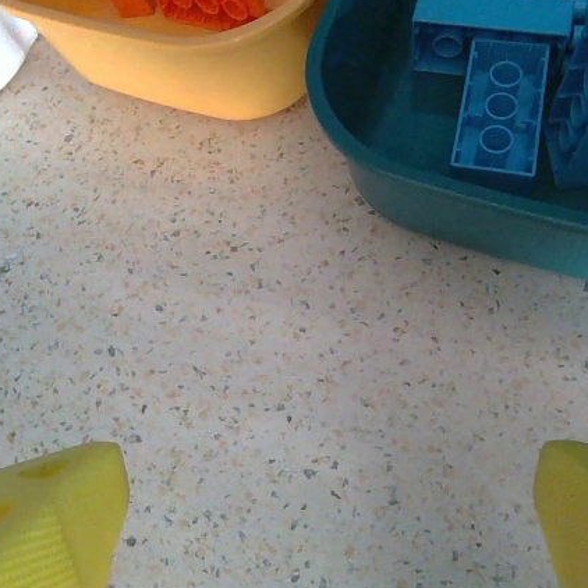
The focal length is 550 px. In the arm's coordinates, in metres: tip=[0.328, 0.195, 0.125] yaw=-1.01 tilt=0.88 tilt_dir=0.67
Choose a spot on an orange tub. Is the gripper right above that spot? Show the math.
Orange tub: pixel (192, 81)
Going straight down, the gripper lands at: (369, 490)
Offset right in the image ≈ -0.062 m
Offset up in the image ≈ 0.151 m
Image right, in the arm's axes = (cos(yaw), sin(yaw)) = (cos(-1.01), sin(-1.01)) = (0.532, -0.847)
Image up, in the arm's axes = (-sin(yaw), cos(yaw)) = (0.847, 0.532)
Move = offset right * image right + offset up * image up = -0.062 * (0.532, -0.847) + 0.151 * (0.847, 0.532) = (0.095, 0.133) m
Target = tip + move = (0.328, 0.195) + (0.095, 0.133) = (0.423, 0.328) m
Length of the move = sqrt(0.095^2 + 0.133^2) = 0.163 m
Lined up (within 0.02 m)? 0.163 >= 0.02, so no
